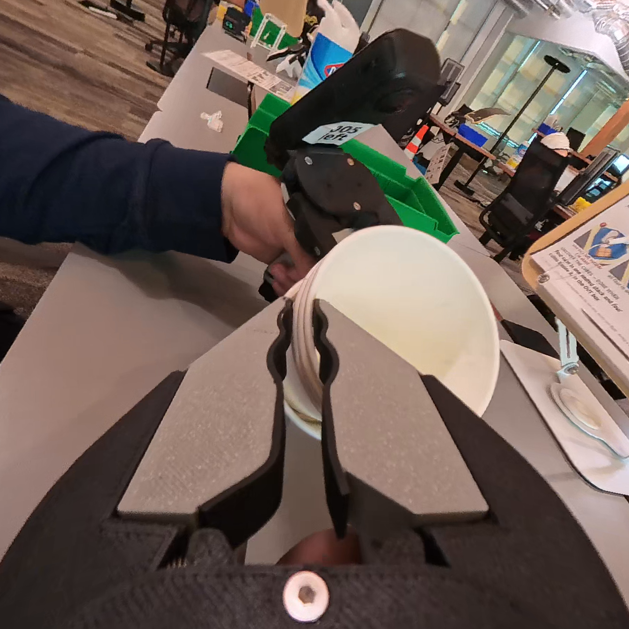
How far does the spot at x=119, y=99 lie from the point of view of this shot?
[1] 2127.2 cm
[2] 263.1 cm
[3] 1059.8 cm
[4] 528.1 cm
2

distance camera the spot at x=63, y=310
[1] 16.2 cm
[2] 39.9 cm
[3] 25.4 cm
3

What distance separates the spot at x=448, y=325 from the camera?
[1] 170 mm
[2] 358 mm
1

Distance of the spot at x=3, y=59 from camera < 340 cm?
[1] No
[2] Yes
2

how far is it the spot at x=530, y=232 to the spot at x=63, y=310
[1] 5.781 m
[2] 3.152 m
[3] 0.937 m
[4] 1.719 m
2

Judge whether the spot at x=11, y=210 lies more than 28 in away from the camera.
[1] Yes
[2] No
2

